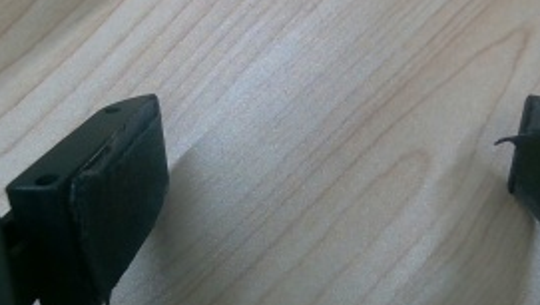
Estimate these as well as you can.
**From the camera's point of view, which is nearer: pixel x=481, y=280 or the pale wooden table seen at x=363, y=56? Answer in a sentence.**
Of the pale wooden table seen at x=363, y=56 and pixel x=481, y=280, the one nearer the lens is pixel x=481, y=280.

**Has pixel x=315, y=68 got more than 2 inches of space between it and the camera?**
yes

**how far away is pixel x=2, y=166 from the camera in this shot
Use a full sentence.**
The distance from the camera to pixel x=2, y=166 comes out to 4.3 inches.

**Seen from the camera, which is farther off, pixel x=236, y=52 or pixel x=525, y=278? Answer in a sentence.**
Measured from the camera, the farther of pixel x=236, y=52 and pixel x=525, y=278 is pixel x=236, y=52.

